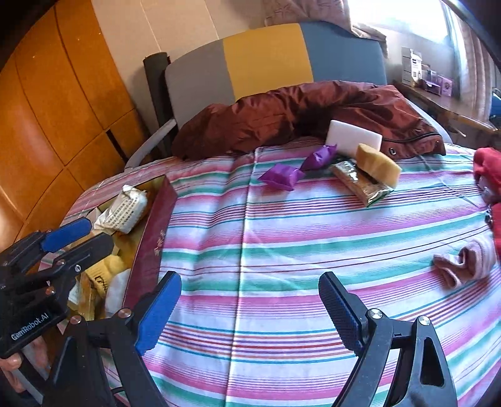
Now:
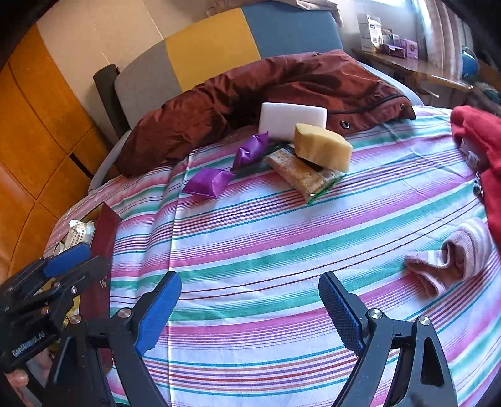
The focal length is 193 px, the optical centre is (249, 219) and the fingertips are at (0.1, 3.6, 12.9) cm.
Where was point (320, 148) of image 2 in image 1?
[379, 166]
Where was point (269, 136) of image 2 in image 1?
[337, 149]
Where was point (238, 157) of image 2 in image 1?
[310, 160]
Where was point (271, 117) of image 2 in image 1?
[337, 133]
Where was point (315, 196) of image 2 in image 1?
[371, 203]
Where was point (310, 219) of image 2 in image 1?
[367, 219]
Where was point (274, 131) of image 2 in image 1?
[339, 145]
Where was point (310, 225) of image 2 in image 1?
[368, 223]
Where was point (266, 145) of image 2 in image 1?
[332, 155]
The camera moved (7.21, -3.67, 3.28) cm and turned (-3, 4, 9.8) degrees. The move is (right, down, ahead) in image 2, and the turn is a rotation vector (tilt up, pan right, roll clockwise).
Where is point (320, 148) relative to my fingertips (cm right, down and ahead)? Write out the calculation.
Match in image 1: (379, 166)
Lens distortion: too large to triangulate
Estimated depth ≈ 19.0 cm
Right of the camera ≈ 7.8 cm
Down from the camera ≈ -7.8 cm
From the fingertips = (right, down, depth) - fingertips = (7.8, -7.8, 19.0) - (0.1, 3.6, 12.9) = (7.7, -11.4, 6.1) cm
Between the fingers? no
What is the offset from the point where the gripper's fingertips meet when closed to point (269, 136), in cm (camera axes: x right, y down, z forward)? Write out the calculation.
Match in image 1: (337, 149)
Lens distortion: too large to triangulate
Estimated depth ≈ 25.4 cm
Right of the camera ≈ 2.8 cm
Down from the camera ≈ -11.7 cm
From the fingertips = (right, down, depth) - fingertips = (2.8, -11.7, 25.4) - (0.1, 3.6, 12.9) = (2.7, -15.3, 12.5) cm
Between the fingers? no
